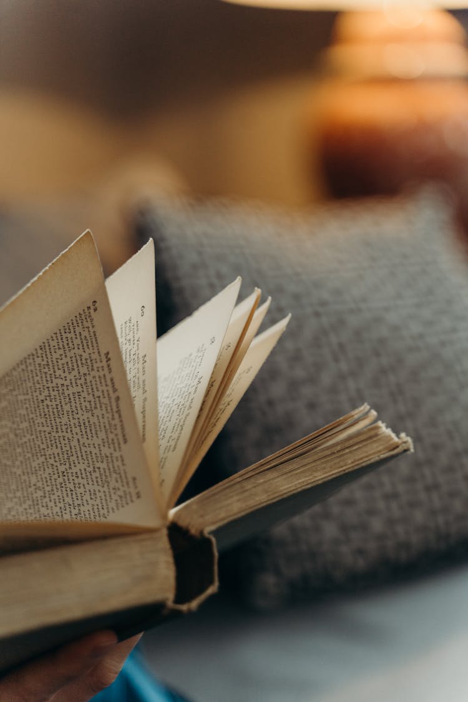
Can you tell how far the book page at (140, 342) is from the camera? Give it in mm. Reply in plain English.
The book page at (140, 342) sits about 462 millimetres away.

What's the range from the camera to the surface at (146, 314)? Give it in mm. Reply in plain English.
Roughly 468 millimetres from the viewpoint.

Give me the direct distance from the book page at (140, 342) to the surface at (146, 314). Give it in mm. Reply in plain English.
About 14 millimetres apart.

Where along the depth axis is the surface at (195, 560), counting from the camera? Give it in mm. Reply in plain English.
Maybe 423 millimetres.

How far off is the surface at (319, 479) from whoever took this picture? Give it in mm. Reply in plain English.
Roughly 443 millimetres from the viewpoint.

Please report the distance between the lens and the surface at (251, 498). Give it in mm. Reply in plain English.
433 millimetres or so.

